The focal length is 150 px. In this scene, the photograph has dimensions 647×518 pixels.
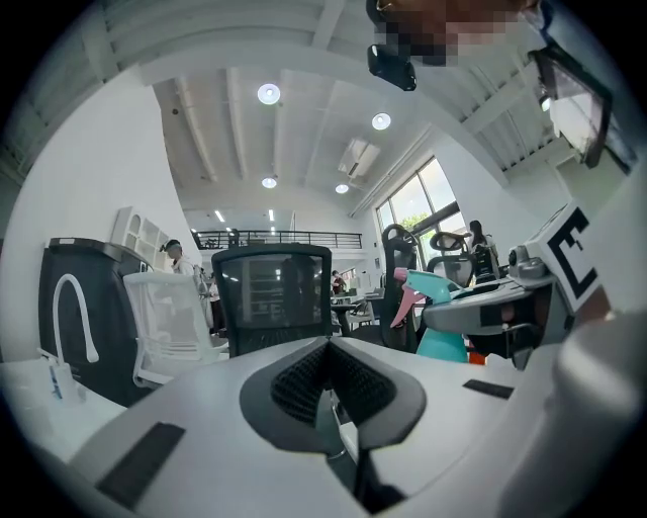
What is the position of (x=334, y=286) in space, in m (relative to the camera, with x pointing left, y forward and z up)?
(-0.272, 4.515, -0.776)

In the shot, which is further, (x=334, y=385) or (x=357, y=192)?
(x=357, y=192)

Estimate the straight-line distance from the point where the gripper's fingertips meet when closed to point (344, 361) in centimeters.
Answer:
2.6

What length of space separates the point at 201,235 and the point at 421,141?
8.26 metres

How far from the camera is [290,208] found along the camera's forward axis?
591.8cm

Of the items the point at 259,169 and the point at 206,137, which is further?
the point at 259,169

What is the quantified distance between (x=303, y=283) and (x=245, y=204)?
6.23 metres

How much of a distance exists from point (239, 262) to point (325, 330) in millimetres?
448

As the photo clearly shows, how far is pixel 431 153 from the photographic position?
312.5 cm

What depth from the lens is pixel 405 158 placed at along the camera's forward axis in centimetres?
351.5

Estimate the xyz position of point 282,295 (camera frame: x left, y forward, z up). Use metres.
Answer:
(0.165, 0.577, -0.137)

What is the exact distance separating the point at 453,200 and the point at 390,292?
4056 mm

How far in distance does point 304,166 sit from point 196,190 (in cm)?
448.2

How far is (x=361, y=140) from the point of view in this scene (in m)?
3.58

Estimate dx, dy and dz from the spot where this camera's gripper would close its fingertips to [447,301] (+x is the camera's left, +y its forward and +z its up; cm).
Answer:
(-11.7, 1.9, 1.1)

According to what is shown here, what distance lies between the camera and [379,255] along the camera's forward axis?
18.386 ft

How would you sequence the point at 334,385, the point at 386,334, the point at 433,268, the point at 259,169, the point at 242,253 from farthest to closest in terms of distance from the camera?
the point at 259,169 → the point at 433,268 → the point at 386,334 → the point at 242,253 → the point at 334,385

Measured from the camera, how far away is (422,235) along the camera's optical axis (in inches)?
165.06

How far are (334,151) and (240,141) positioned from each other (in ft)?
10.45

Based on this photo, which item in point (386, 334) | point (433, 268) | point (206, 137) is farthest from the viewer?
point (206, 137)

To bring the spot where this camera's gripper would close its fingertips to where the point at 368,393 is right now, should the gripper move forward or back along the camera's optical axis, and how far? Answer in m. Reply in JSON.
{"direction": "back", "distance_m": 0.046}

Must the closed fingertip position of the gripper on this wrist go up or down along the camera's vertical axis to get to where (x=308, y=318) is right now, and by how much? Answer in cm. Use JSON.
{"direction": "down", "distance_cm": 18.5}

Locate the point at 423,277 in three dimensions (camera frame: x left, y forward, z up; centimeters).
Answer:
(-11.1, 15.6, -1.9)

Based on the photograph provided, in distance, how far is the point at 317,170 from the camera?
5233 millimetres

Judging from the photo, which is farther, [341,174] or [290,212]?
[290,212]

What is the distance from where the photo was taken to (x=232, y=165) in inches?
189.69

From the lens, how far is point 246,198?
17.938 ft
